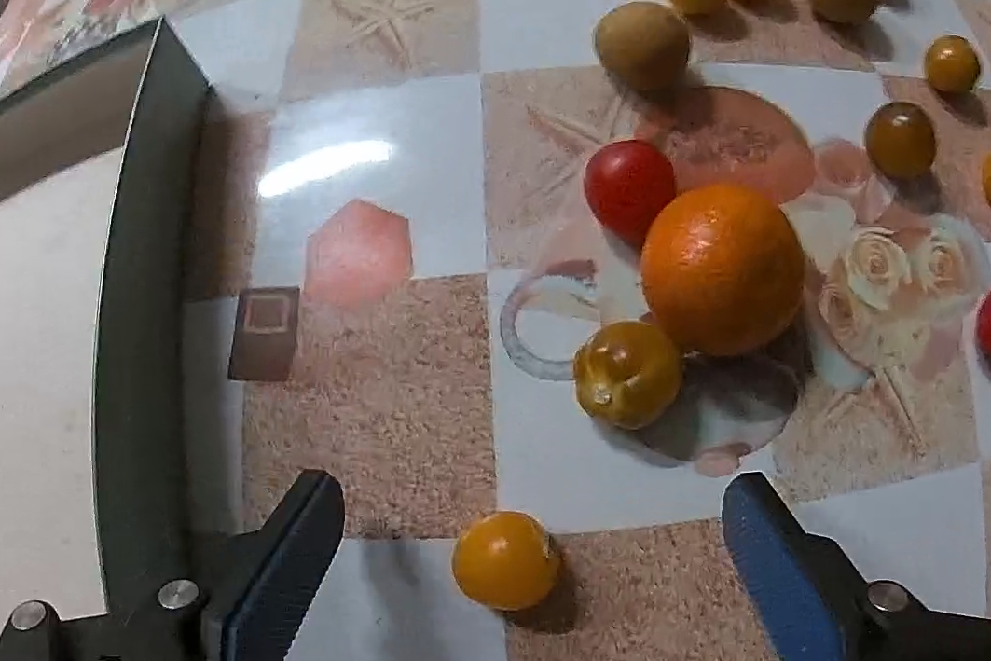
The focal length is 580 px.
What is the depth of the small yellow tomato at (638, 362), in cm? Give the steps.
Real size ≈ 2.4 cm
Opposite edges: (588, 413), (667, 334)
Size in pixels = sqrt((667 - 588)^2 + (413 - 334)^2) = 112 px
Distance from the camera = focal length * real size / size in pixels = 580 * 2.4 / 112 = 12.4 cm
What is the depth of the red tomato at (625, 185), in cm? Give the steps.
Real size ≈ 2.2 cm
Opposite edges: (600, 222), (654, 146)
Size in pixels = sqrt((654 - 600)^2 + (222 - 146)^2) = 93 px
Distance from the camera = focal length * real size / size in pixels = 580 * 2.2 / 93 = 13.7 cm
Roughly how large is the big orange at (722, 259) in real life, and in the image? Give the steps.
Real size ≈ 3.6 cm
Opposite edges: (722, 184), (722, 355)
Size in pixels = 355 - 184 = 171 px
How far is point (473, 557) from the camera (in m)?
0.11
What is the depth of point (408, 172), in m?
0.15
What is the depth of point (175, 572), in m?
0.12
